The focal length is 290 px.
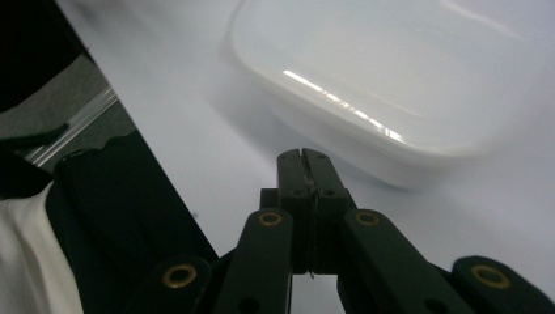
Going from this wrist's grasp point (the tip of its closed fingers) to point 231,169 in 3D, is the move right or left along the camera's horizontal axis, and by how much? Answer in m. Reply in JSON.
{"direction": "left", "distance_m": 0.038}

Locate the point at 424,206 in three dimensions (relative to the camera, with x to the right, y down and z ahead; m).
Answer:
(0.077, 0.026, 0.147)

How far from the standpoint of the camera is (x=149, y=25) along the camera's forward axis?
0.25 m

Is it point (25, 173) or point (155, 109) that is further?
point (25, 173)

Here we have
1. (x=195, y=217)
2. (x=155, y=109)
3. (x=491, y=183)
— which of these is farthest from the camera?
(x=155, y=109)

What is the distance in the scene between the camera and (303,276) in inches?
5.93

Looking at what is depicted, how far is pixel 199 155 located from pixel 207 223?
0.151 ft

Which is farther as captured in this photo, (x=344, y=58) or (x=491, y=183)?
(x=344, y=58)

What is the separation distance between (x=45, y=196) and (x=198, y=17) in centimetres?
24.9

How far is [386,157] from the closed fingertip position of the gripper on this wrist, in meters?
0.07

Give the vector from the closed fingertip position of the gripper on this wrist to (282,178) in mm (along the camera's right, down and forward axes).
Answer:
(-7, 0, -24)

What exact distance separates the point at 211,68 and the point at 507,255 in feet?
0.69

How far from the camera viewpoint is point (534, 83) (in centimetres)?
15.4

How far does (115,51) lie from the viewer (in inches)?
9.63

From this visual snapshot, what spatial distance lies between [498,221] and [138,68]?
261 millimetres

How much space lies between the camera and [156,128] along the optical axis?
20.7 centimetres

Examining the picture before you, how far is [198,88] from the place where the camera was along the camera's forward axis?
8.28 inches

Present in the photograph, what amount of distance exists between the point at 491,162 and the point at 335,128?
0.271 feet

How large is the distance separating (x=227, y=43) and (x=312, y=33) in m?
0.07

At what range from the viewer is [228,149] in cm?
18.7

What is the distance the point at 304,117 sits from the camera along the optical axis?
7.16 inches

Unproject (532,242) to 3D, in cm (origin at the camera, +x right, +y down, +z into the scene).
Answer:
(11.8, 4.0, 13.1)

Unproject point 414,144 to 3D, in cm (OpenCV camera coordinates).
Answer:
(7.4, -0.7, 15.4)

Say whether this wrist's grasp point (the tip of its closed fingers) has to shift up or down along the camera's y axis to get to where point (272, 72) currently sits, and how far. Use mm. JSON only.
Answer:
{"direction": "up", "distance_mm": 64}

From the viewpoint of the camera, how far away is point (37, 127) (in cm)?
120.7

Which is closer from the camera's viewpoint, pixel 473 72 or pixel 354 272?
pixel 354 272

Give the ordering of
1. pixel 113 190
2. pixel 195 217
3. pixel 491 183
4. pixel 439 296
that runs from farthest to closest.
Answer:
pixel 113 190 > pixel 195 217 > pixel 491 183 > pixel 439 296
